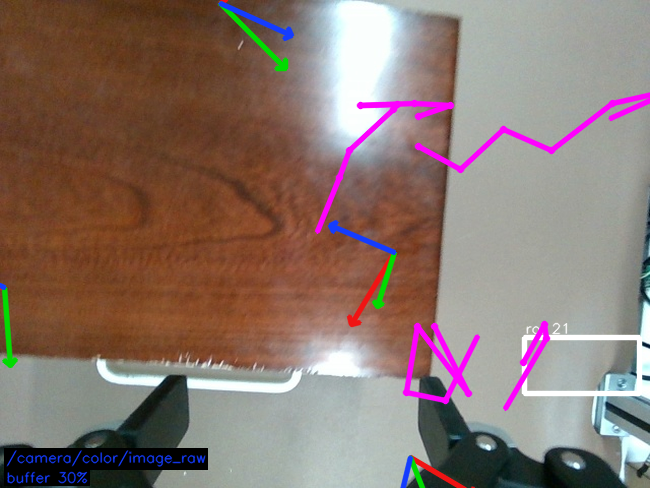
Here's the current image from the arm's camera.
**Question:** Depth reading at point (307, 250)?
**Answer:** 0.270 m

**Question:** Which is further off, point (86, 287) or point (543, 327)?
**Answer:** point (543, 327)

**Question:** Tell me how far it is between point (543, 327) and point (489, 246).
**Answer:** 0.128 m

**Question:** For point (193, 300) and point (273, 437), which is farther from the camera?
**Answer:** point (273, 437)

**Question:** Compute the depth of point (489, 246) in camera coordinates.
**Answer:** 0.499 m

